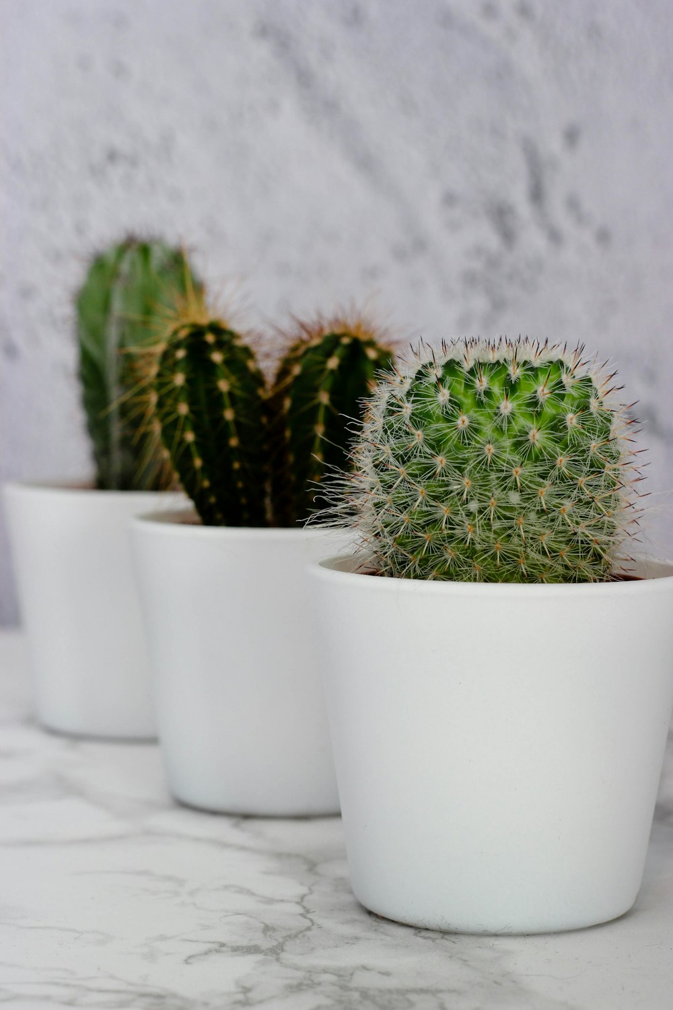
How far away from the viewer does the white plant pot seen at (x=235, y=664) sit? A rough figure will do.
0.43 meters

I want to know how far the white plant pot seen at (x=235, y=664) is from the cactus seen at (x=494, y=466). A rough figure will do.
0.10 meters

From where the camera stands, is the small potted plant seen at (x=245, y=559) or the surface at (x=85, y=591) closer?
the small potted plant seen at (x=245, y=559)

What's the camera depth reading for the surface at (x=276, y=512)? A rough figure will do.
0.46 meters

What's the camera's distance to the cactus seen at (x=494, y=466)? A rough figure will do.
0.36 meters

